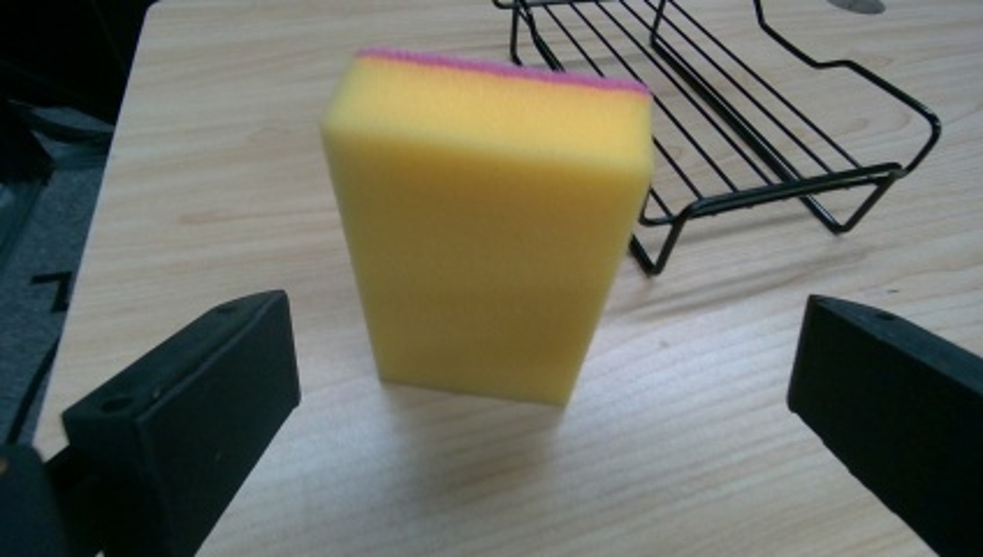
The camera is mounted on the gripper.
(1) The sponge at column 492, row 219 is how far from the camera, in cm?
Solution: 11.4
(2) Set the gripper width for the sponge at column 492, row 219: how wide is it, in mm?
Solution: 67
